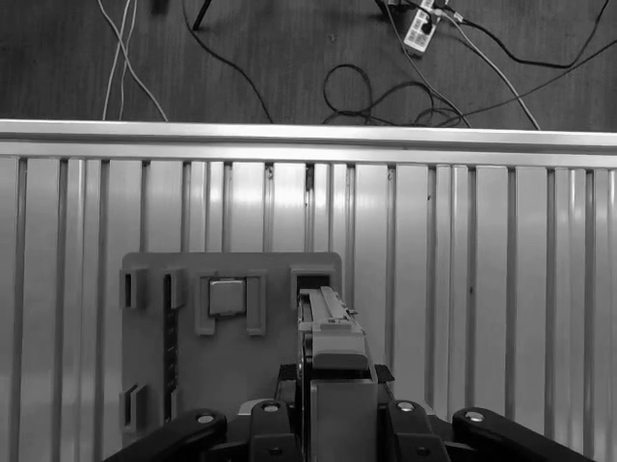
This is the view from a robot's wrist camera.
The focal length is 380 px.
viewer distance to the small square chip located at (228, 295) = 35.2 cm.
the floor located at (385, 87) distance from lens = 123.8 cm.
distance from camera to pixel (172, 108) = 123.1 cm.
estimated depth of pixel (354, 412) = 11.8 cm.
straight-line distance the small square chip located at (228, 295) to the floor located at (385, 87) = 108.8 cm.
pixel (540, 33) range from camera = 125.9 cm.
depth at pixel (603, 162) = 37.6 cm.
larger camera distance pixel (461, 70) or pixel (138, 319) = Pixel (461, 70).
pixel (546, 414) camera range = 37.5 cm.
